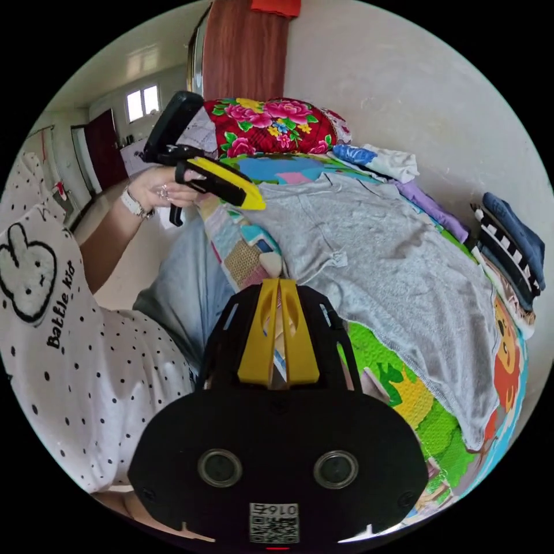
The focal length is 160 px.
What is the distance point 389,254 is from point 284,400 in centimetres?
32.5

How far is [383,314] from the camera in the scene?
0.642 ft

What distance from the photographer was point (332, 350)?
0.069 m

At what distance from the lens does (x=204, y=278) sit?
45.5cm

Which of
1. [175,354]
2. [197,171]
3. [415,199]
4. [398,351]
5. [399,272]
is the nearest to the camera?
[197,171]

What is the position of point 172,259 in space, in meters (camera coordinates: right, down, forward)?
(-0.333, -0.073, 0.446)

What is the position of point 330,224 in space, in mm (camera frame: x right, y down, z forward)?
(111, -123, 321)

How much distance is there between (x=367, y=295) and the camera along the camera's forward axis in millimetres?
209

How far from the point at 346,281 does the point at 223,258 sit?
248mm

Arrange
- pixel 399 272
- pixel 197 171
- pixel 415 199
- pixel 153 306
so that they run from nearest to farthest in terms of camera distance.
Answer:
pixel 197 171 < pixel 399 272 < pixel 153 306 < pixel 415 199

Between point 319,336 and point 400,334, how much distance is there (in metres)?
0.186

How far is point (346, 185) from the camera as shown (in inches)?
18.58

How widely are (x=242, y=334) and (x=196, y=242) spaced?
0.477 m

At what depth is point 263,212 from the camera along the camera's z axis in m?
0.332

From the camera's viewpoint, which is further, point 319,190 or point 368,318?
point 319,190

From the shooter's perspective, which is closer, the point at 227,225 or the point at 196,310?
the point at 227,225

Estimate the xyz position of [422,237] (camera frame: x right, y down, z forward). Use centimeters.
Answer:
(39.0, -12.2, 32.8)

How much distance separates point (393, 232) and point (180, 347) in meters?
0.616

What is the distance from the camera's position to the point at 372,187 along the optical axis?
517 millimetres

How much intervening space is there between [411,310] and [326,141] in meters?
1.093

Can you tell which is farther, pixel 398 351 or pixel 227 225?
pixel 227 225

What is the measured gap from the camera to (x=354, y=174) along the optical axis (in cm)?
62.9

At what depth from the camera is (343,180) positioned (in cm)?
49.0
